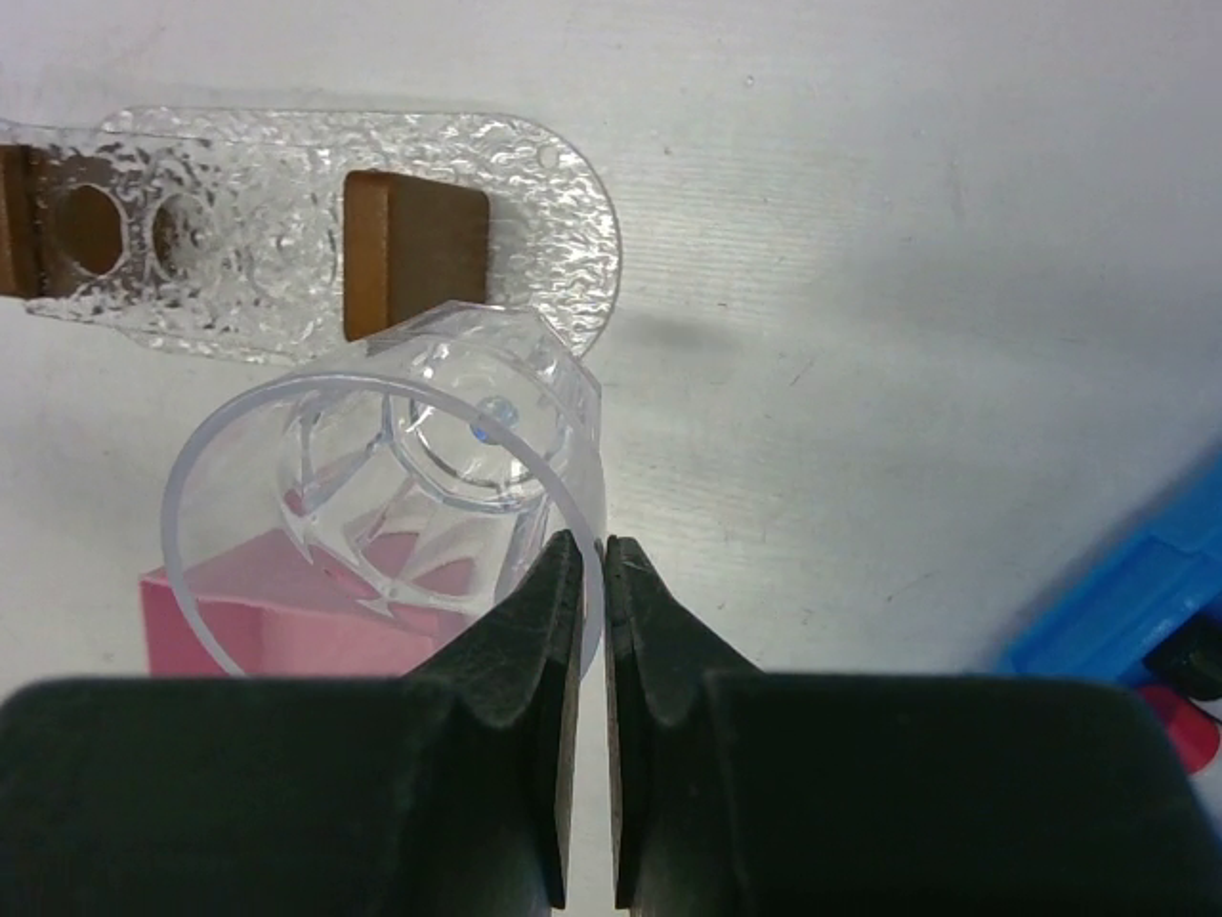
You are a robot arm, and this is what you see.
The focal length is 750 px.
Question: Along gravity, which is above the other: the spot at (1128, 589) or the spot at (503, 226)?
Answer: the spot at (1128, 589)

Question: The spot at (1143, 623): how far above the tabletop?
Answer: 54 mm

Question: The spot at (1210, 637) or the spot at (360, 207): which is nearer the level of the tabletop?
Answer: the spot at (1210, 637)

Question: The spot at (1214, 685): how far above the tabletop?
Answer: 31 mm

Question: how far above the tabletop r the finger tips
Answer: 177 mm

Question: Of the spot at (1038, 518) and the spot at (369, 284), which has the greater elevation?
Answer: the spot at (369, 284)

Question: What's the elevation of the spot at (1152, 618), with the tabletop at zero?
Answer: 55 mm

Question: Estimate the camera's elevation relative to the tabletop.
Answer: 311 mm

